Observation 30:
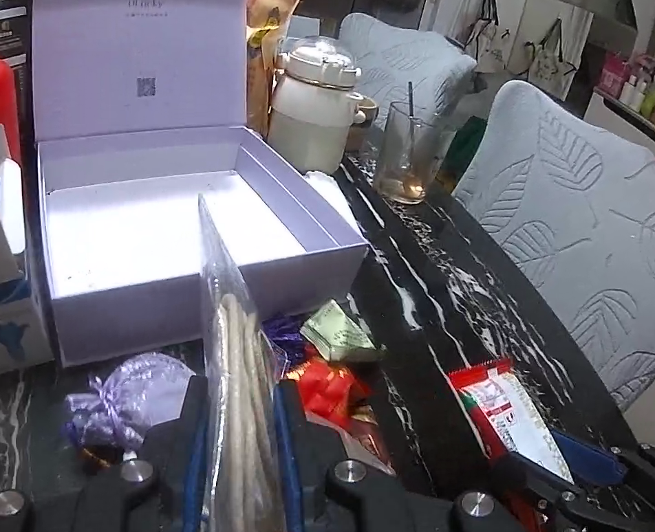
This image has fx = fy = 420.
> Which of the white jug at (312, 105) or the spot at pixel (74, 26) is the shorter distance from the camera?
the spot at pixel (74, 26)
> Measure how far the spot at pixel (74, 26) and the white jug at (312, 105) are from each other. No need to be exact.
roughly 257 mm
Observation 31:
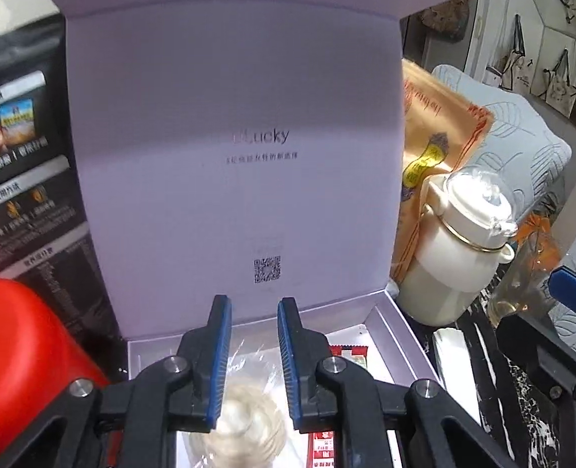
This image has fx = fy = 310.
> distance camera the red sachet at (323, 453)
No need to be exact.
roughly 194 mm
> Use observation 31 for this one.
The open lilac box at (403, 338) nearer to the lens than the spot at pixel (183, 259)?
no
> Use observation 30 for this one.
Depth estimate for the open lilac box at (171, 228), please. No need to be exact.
roughly 350 mm
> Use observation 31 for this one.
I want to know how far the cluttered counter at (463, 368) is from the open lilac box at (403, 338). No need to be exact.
roughly 87 mm
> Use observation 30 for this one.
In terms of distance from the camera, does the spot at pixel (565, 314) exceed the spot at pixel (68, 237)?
yes
